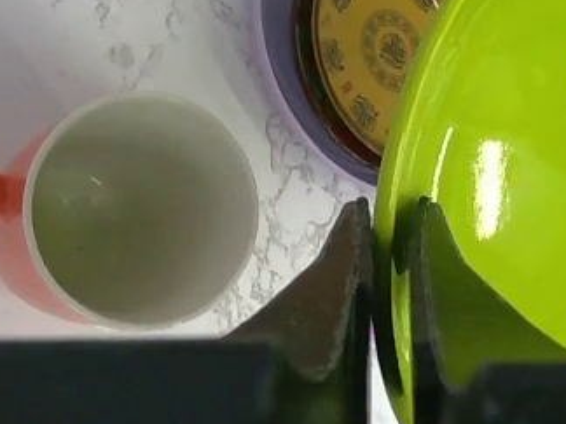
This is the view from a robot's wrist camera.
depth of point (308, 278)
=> 0.104 m
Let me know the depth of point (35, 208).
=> 0.316 m
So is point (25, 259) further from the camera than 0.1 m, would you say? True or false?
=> true
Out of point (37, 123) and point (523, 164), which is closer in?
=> point (523, 164)
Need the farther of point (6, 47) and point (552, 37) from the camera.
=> point (6, 47)
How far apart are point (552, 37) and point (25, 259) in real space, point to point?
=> 0.173 m
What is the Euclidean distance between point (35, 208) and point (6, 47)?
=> 0.074 m
